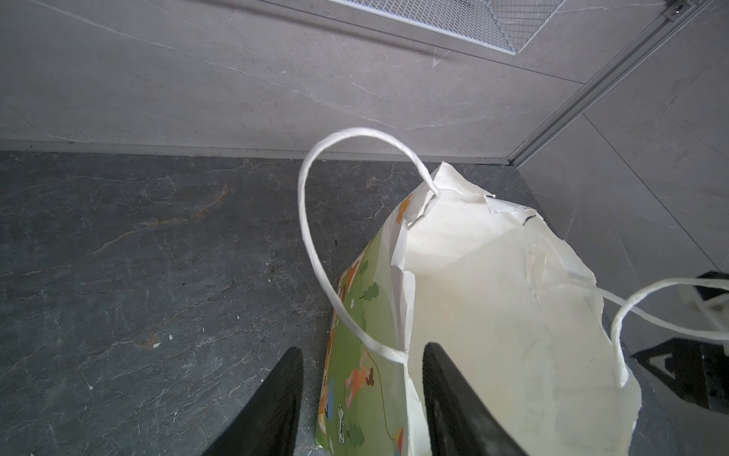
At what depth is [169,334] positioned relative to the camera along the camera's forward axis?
305mm

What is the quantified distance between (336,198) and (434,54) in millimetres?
289

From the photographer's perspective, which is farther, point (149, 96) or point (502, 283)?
point (149, 96)

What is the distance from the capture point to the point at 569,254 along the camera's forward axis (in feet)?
0.704

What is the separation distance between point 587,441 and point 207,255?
0.429 m

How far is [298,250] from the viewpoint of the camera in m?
0.409

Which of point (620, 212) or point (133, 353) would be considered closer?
point (133, 353)

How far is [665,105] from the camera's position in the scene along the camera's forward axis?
0.522 meters

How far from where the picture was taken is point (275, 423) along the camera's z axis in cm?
6.0

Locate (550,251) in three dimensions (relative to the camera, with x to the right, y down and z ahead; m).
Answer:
(0.166, 0.030, 0.227)

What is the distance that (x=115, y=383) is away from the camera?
27.0cm

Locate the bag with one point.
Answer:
[355, 395]

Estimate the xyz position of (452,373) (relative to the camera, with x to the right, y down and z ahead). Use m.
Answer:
(0.026, 0.044, 0.076)

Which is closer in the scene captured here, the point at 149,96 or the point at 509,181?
the point at 149,96

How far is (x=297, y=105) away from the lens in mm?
442

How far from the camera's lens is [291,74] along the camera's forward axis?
0.397 metres

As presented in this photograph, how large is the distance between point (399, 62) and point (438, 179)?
31.5 centimetres

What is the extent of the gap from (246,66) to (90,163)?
261 millimetres
